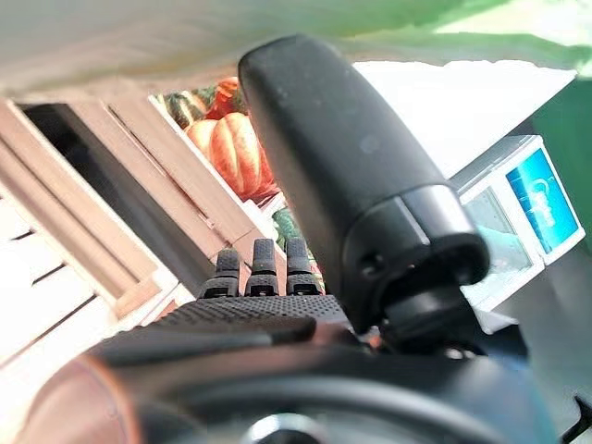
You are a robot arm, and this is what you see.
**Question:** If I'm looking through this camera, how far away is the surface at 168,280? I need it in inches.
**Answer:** 19.5

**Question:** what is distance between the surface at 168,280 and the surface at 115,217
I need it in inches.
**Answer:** 5.4

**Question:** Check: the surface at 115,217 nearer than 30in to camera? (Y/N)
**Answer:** Y

